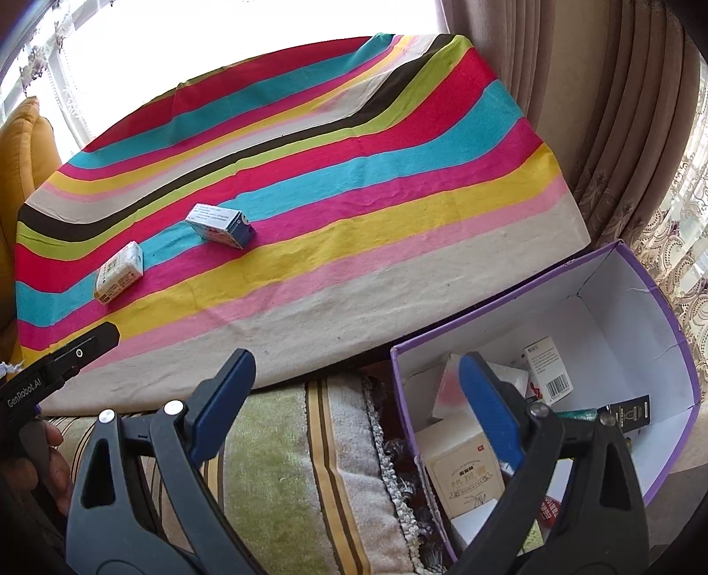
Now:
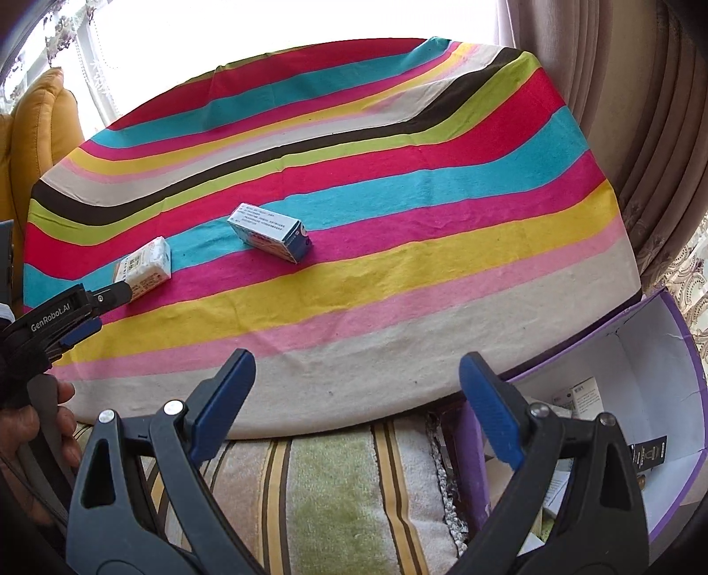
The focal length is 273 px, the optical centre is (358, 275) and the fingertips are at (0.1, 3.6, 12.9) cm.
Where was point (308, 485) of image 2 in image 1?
[244, 433]
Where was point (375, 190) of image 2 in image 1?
[313, 180]
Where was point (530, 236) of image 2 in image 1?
[460, 203]
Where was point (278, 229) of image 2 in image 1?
[223, 220]
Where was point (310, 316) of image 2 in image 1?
[251, 291]
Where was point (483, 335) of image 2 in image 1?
[404, 294]
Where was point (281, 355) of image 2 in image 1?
[227, 325]
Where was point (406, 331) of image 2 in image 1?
[331, 295]
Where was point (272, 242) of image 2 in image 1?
[219, 232]
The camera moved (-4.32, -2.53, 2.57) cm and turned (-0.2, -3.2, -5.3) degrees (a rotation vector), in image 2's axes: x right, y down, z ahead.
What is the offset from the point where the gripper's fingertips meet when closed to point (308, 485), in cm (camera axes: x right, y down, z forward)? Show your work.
In image 1: (244, 433)
Lens distortion: too large to triangulate
Depth ≈ 11.3 cm
Right of the camera ≈ -2.7 cm
Down from the camera ≈ 11.4 cm
From the fingertips = (right, down, depth) - fingertips = (-2.7, 11.4, 11.3) - (0.1, 3.6, 12.9) = (-2.8, 7.8, -1.6) cm
Would closing now pinch that exact spot? no
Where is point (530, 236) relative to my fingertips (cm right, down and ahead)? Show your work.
In image 1: (460, 203)
Lens distortion: too large to triangulate
Depth ≈ 22.5 cm
Right of the camera ≈ 16.7 cm
Down from the camera ≈ -3.8 cm
From the fingertips = (right, down, depth) - fingertips = (16.7, -3.8, 22.5) - (0.1, 3.6, 12.9) = (16.6, -7.4, 9.6) cm
Would closing now pinch that exact spot? no
